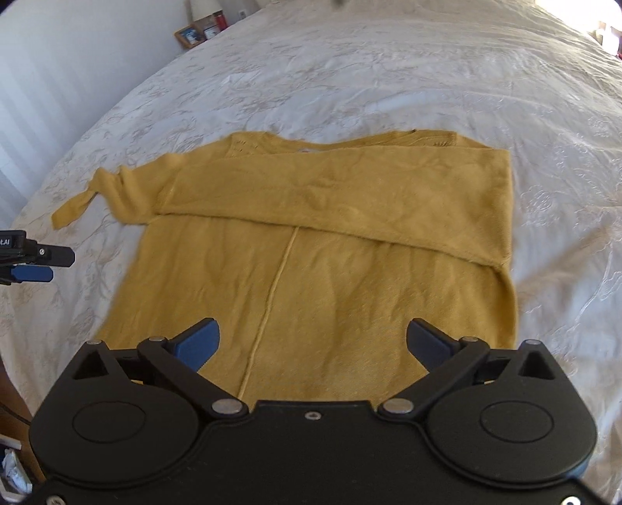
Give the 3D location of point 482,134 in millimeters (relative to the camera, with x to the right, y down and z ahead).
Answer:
(201, -145, 283)

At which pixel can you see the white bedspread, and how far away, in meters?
(388,70), 0.419 meters

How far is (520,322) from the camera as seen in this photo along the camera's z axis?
0.169 meters

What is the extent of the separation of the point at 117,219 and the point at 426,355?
0.435m

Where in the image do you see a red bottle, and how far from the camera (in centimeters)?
(220,18), 119.2 centimeters

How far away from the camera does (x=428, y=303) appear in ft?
0.621

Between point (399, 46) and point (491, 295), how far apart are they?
23.80 inches

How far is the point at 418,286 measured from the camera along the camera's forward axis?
199 mm

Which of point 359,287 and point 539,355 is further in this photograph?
point 359,287

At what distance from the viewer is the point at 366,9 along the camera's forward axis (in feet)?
2.615

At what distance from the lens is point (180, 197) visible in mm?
338

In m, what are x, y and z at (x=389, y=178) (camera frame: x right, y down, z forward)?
(0.072, -0.074, 0.268)

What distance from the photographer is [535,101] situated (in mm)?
301

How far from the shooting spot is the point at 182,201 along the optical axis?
33.3 cm

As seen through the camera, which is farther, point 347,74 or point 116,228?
point 347,74

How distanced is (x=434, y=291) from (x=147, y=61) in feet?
6.403

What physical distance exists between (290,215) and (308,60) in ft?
1.558

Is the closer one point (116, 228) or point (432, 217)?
point (432, 217)

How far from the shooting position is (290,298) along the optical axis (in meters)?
0.219

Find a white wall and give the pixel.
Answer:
[70,58]
